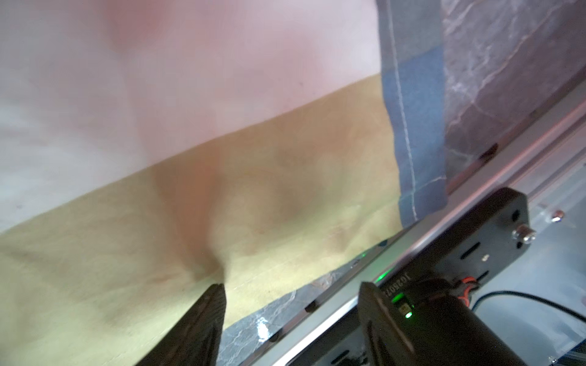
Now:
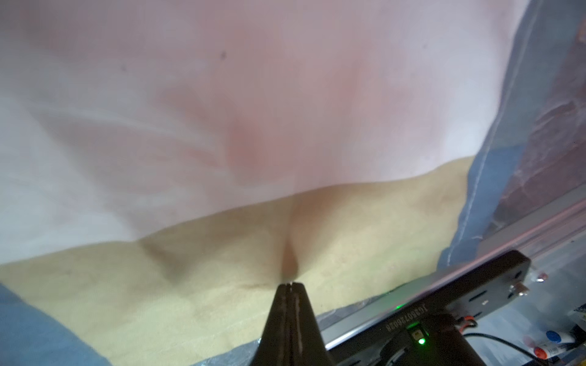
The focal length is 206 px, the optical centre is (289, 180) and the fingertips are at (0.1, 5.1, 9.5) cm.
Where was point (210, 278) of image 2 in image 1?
[107, 276]
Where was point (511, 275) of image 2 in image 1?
[506, 217]
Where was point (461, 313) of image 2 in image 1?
[459, 276]
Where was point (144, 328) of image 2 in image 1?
[56, 342]
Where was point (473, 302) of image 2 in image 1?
[468, 259]
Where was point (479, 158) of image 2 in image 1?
[389, 77]
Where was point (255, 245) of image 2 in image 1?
[143, 229]
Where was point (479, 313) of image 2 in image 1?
[485, 273]
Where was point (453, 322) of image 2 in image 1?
[445, 287]
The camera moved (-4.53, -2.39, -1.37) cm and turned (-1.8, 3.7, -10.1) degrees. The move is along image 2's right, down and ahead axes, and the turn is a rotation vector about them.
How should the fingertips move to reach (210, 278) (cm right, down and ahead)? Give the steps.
Match in image 1: (107, 276)
Lens distortion: small
With the camera's turn undone = (107, 276) rotated by (1.8, -3.7, 10.1) degrees = (70, 238)
Shift in x = 70 − 210 = -140 px
Pixels from centre = 70 − 289 = -219 px
Depth = (focal length × move right − pixels from centre × move ahead) ÷ shift = (206 × (-4.53) − (-219) × (-1.37)) ÷ (-140) = (-933.18 − 300.03) ÷ (-140) = -1233.21 ÷ (-140) = 8.8 cm
Right of the camera ≈ -3.4 cm
Down from the camera ≈ 3.9 cm
From the fingertips = (right, down, depth) − fingertips = (-3.4, 3.9, 8.8) − (0.1, 5.1, 9.5) = (-3.5, -1.2, -0.7) cm
Would closing now pinch that exact spot? maybe
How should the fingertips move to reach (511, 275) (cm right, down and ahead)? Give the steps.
Match in image 1: (506, 217)
Lens distortion: small
With the camera's turn undone = (506, 217) rotated by (1.8, -3.7, 10.1) degrees = (470, 242)
Shift in x = 470 − 511 = -41 px
Pixels from centre = 470 − 289 = 181 px
Depth = (focal length × move right − pixels from centre × move ahead) ÷ shift = (206 × (-4.53) − 181 × (-1.37)) ÷ (-41) = (-933.18 − (-247.97)) ÷ (-41) = -685.21 ÷ (-41) = 16.7 cm
Right of the camera ≈ 18.1 cm
Down from the camera ≈ 7.2 cm
From the fingertips = (right, down, depth) − fingertips = (18.1, 7.2, 16.7) − (0.1, 5.1, 9.5) = (18.0, 2.1, 7.2) cm
Would closing now pinch that exact spot? no
